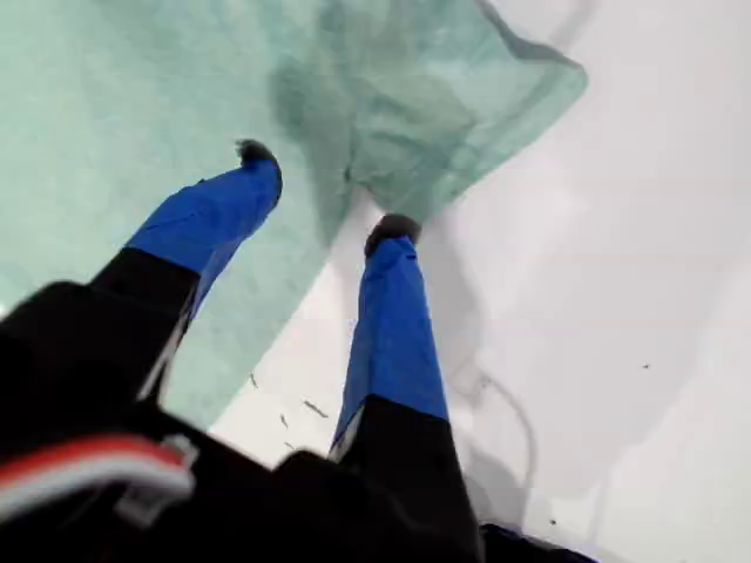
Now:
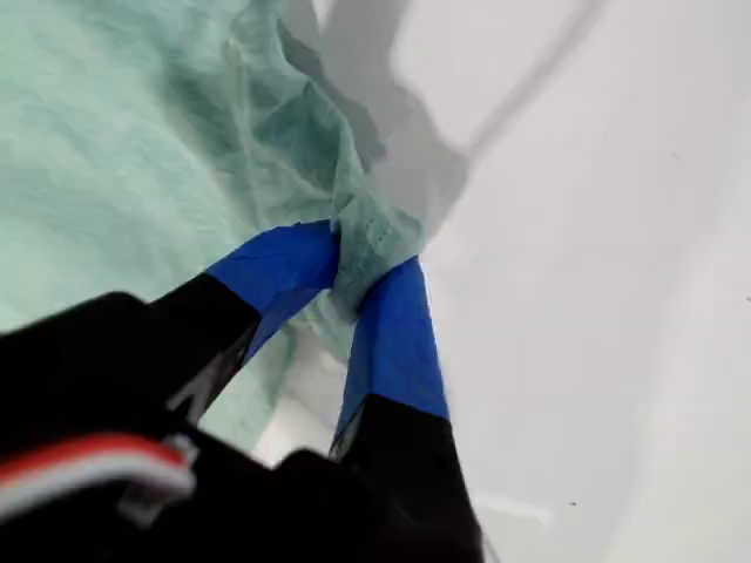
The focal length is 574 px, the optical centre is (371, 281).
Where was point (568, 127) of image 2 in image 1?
out of view
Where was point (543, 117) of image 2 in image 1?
out of view
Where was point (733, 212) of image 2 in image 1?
out of view
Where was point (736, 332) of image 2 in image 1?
out of view
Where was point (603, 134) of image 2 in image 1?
out of view
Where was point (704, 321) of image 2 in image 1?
out of view
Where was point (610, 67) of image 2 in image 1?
out of view
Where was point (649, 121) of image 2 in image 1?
out of view
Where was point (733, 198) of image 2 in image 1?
out of view
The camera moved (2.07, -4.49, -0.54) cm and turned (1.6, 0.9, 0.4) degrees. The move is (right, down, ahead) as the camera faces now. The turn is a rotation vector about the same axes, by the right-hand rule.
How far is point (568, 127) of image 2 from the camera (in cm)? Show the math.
In image 1: out of view, so can't triangulate
Depth ≈ 17.4 cm
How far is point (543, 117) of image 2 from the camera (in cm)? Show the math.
In image 1: out of view, so can't triangulate
Depth ≈ 17.5 cm
